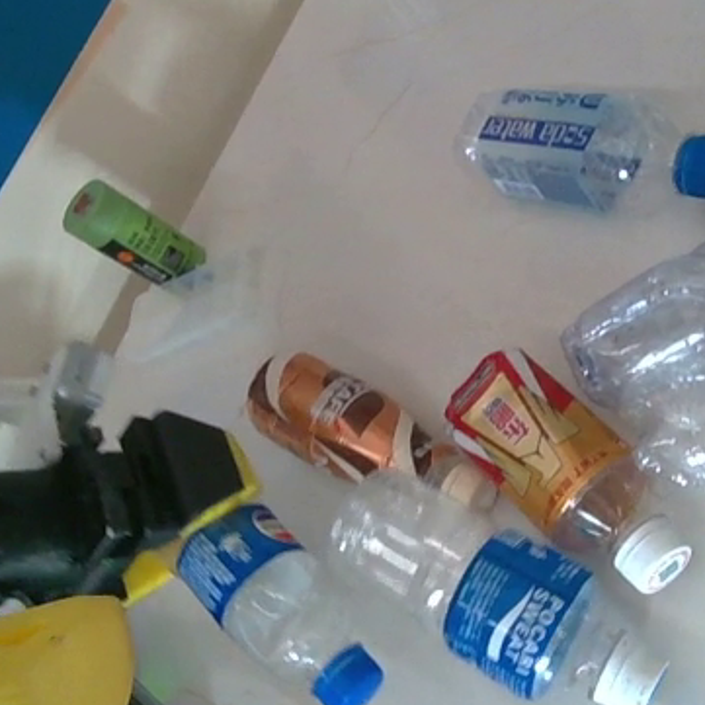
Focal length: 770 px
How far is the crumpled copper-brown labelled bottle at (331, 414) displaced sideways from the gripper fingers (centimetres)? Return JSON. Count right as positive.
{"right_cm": -6.0}
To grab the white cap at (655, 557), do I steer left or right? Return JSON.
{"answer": "right"}
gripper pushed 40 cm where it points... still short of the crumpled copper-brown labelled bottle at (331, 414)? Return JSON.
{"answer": false}
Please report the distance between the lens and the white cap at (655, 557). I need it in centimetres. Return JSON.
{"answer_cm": 32.0}
